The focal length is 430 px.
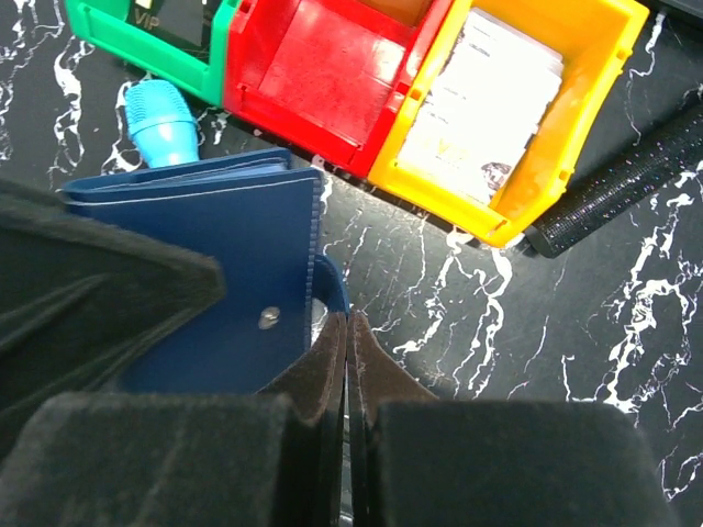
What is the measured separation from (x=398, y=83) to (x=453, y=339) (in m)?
0.212

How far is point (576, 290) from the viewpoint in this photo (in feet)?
1.223

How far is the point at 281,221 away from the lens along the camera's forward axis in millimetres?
144

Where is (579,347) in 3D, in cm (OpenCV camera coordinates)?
(20.0, 7.0, 37.7)

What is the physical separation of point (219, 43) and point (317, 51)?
0.306 feet

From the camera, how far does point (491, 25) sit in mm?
336

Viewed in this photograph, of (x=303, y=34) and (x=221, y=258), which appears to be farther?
(x=303, y=34)

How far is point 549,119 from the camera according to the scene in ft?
1.091

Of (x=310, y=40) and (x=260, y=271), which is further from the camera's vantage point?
(x=310, y=40)

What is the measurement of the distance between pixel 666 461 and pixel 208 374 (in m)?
0.436

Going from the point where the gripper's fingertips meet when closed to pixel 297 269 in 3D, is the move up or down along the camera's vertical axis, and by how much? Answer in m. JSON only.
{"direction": "up", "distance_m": 0.019}

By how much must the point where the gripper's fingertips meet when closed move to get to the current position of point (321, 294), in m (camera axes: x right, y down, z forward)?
(-0.011, -0.009, 0.021)

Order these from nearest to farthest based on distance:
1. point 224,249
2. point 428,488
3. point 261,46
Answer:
point 428,488, point 224,249, point 261,46

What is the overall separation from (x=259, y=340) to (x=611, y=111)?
1.201ft

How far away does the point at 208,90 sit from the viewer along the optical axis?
314mm

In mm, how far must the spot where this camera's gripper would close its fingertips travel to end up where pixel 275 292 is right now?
28

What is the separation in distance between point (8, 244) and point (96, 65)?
33.7 centimetres

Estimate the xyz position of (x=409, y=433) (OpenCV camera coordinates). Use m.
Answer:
(0.004, 0.012, 0.032)

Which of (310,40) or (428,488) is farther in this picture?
(310,40)

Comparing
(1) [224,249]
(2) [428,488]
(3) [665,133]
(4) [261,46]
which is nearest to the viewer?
(2) [428,488]

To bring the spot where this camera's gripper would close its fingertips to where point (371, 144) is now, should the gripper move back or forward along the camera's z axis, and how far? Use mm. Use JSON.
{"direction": "forward", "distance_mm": 156}

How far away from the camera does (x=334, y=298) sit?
16.2cm

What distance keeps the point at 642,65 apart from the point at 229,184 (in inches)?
15.64

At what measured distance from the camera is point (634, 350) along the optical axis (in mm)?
378

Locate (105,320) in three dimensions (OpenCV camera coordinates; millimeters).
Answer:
(-60, 13, 105)

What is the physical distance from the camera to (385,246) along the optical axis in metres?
0.365

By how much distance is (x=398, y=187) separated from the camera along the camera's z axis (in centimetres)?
32.4
